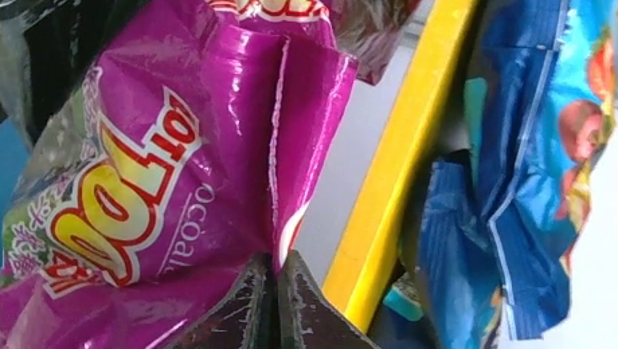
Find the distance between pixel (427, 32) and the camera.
Roughly 20.3 centimeters.
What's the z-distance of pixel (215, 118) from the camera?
Roughly 13.6 centimeters.
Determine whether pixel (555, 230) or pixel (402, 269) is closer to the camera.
Pixel (555, 230).
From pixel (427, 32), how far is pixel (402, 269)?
Roughly 10.2 centimeters.
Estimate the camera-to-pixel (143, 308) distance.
Roughly 13.9 centimeters.
